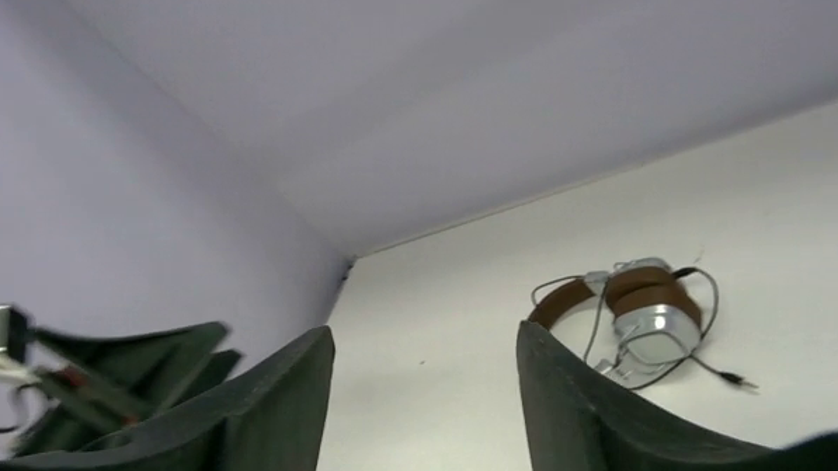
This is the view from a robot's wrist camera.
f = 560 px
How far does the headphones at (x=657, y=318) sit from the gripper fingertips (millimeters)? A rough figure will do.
398
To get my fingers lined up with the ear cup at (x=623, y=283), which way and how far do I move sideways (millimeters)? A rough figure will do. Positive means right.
+182
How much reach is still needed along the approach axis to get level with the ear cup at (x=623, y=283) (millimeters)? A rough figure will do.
251
